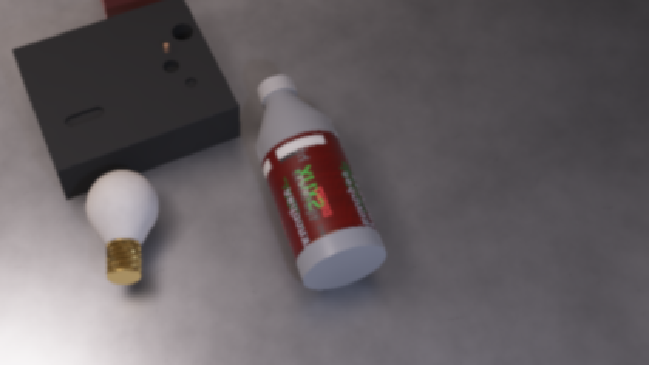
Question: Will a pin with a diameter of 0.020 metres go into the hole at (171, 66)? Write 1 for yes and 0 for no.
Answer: 0

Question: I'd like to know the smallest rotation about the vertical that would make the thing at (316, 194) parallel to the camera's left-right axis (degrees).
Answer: 71

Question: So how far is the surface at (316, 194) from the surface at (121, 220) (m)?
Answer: 0.142

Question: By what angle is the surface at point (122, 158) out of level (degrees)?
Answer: 90

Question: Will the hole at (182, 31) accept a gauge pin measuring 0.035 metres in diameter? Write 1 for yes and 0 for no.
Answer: 0

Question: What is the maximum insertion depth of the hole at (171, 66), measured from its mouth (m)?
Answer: 0.009

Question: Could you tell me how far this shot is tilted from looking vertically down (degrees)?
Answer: 30

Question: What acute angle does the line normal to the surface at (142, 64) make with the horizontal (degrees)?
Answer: 90

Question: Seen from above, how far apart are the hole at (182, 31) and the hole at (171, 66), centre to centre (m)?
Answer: 0.036

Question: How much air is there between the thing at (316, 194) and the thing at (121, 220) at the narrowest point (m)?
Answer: 0.083

